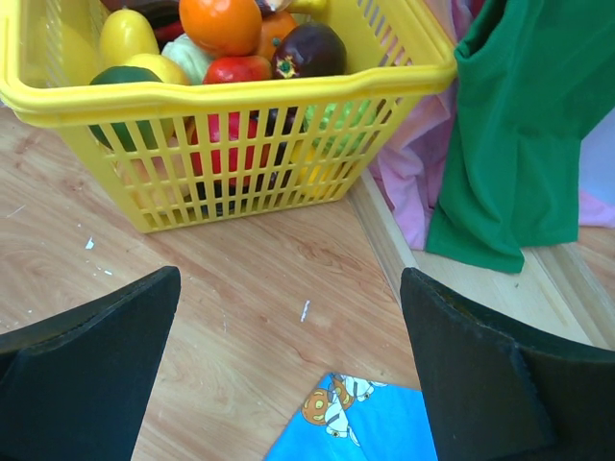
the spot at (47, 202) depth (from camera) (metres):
0.432
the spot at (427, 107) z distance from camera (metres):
0.352
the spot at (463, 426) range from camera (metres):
0.093
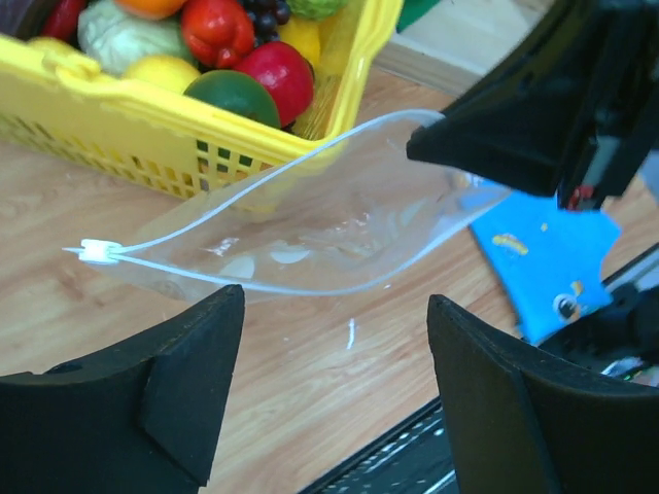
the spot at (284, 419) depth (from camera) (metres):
0.412
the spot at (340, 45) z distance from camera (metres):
0.354
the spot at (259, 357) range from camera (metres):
0.421
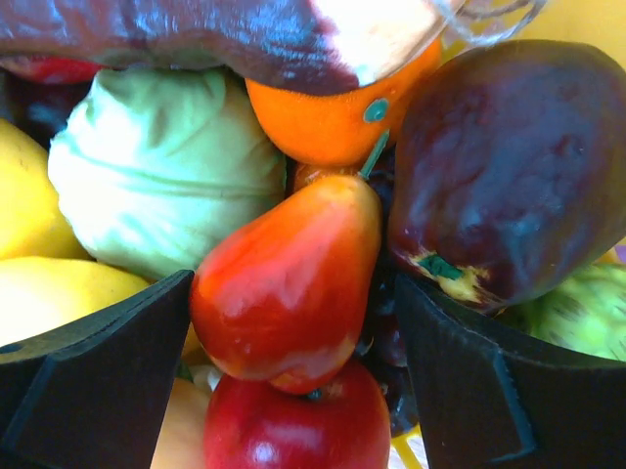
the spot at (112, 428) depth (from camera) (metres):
0.090
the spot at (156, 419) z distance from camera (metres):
0.116
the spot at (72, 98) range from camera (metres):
0.169
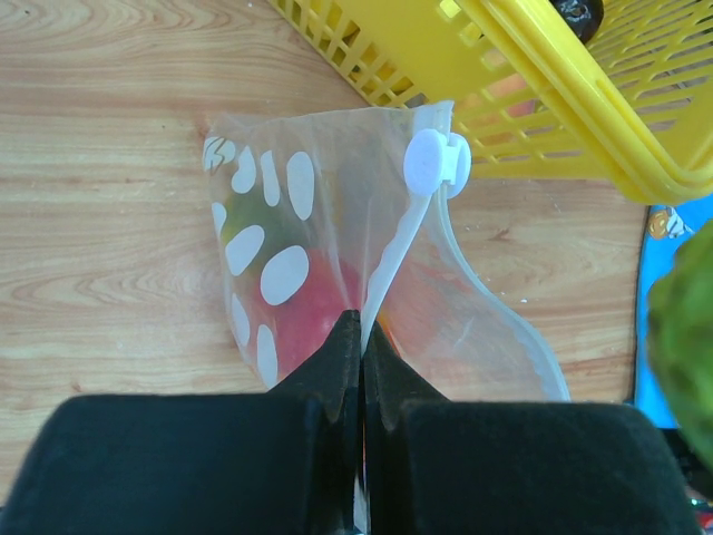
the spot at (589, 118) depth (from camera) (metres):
0.173
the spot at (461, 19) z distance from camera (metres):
0.195
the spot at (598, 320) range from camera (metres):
0.466
